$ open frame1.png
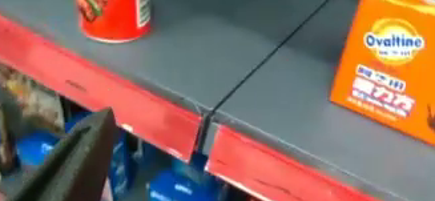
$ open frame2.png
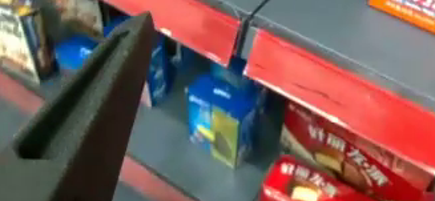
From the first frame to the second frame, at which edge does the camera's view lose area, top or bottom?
top
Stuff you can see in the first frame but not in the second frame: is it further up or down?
up
